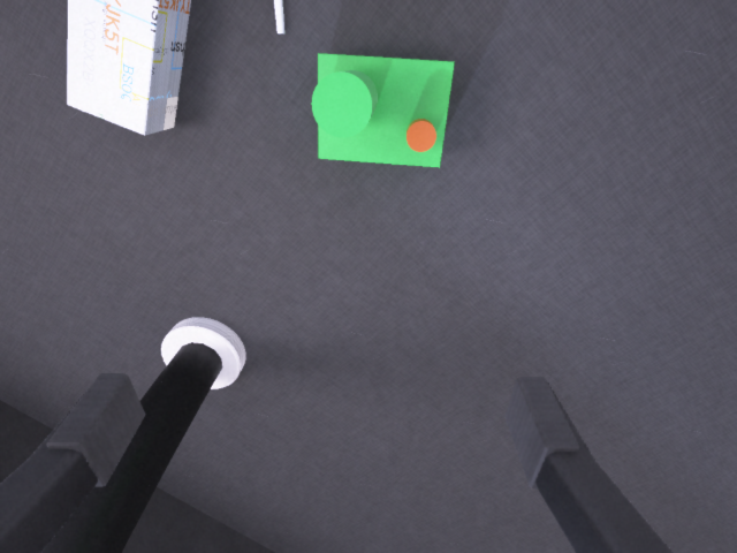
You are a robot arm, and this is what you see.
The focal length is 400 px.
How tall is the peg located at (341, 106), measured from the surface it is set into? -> Approximately 6 centimetres
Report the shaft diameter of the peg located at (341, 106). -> Approximately 3 centimetres
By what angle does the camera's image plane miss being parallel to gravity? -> Approximately 62°
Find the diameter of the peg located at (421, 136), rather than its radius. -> Approximately 2 centimetres
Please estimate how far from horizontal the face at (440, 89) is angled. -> Approximately 0°
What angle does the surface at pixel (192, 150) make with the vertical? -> Approximately 90°
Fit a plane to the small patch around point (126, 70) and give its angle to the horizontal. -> Approximately 0°
